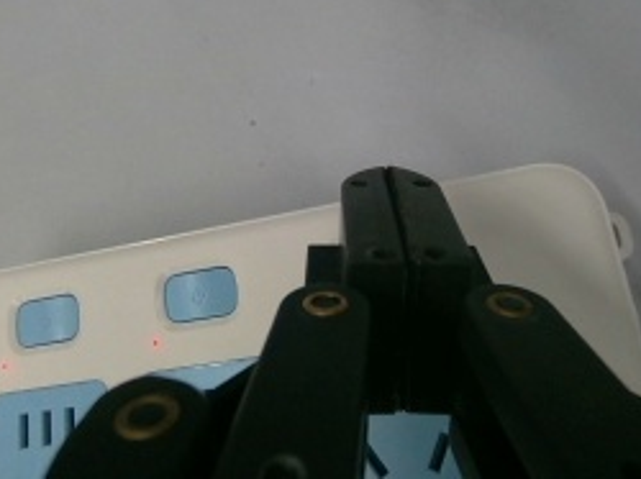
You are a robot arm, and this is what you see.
Operator: Teleop here, how wide is the blue button at pixel column 201, row 293 so I can set the jaws in cm? No need to be exact.
Robot: 1
Operator: What's the distance to the power strip from the camera position in cm? No need to be exact.
Robot: 14
Operator: how far is the blue button at pixel column 201, row 293 from the power strip at pixel column 62, row 326 in real life
(in cm) No need to be exact.
Robot: 4
Operator: Where along the depth axis is the blue button at pixel column 201, row 293, counting from the camera in cm? No need to be exact.
Robot: 13
